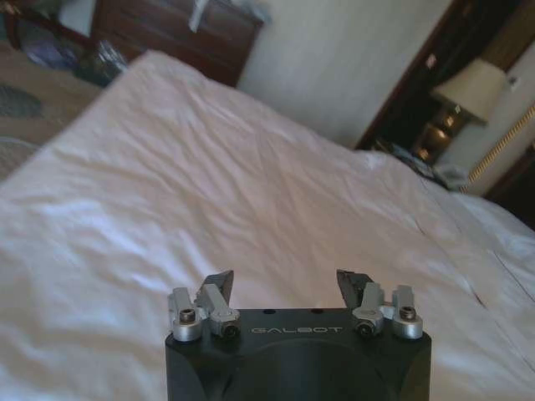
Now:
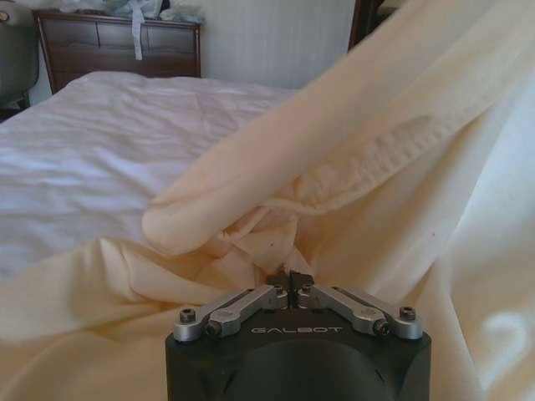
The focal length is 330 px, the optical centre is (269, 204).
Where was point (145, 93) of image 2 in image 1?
[206, 110]
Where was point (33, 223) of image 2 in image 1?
[133, 361]
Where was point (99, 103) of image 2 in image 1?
[167, 119]
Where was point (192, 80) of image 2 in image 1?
[248, 101]
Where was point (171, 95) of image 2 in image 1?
[232, 125]
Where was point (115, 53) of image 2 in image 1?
[171, 11]
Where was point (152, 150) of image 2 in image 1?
[229, 246]
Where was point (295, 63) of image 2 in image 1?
[333, 92]
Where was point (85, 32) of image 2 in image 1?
out of view
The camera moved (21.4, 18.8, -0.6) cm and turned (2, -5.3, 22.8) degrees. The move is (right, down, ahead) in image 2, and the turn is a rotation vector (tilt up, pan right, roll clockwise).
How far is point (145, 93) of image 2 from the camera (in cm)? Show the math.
Match in image 1: (206, 110)
Lens distortion: small
Corrected for the turn = (206, 110) rotated by (-2, 5.3, -22.8) degrees = (208, 149)
Parallax in x = 208 - 145 = 63 px
Pixels from centre = 208 - 269 = -61 px
Depth = (focal length * move right - pixels from centre * move ahead) / parallax = (330 * 21.4 - (-61) * (-0.6)) / 63 = (7062 - 36.6) / 63 = 7025.4 / 63 = 111.5 cm
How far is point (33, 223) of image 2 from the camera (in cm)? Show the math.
Match in image 1: (133, 361)
Lens distortion: small
Corrected for the turn = (133, 361) rotated by (-2, 5.3, -22.8) degrees = (237, 406)
Parallax in x = 237 - 33 = 204 px
Pixels from centre = 237 - 269 = -32 px
Depth = (focal length * move right - pixels from centre * move ahead) / parallax = (330 * 21.4 - (-32) * (-0.6)) / 204 = (7062 - 19.2) / 204 = 7042.8 / 204 = 34.5 cm
